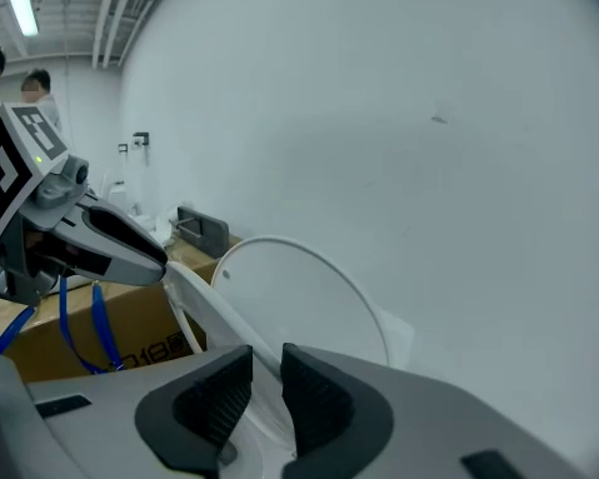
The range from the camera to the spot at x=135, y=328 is 33 cm.
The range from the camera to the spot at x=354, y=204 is 40 cm.
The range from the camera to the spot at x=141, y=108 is 115 cm.
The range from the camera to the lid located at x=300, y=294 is 24 cm.
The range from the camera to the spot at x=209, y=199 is 72 cm.
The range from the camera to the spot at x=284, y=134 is 46 cm.
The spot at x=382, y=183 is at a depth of 36 cm.
